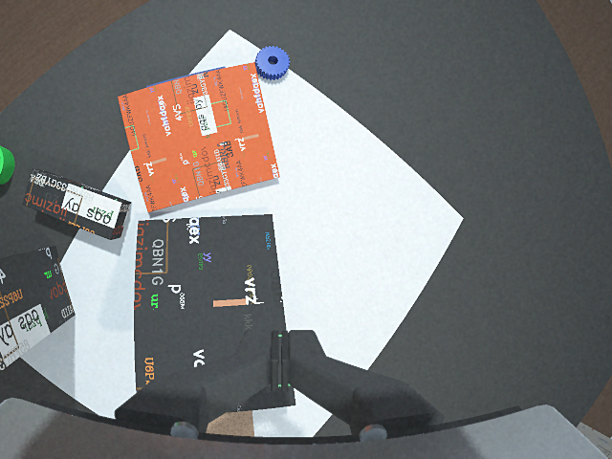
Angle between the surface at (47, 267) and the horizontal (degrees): 90°
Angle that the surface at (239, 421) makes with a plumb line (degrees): 90°
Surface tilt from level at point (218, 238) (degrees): 29°
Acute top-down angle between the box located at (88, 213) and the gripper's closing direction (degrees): 19°
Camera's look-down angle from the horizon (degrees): 75°
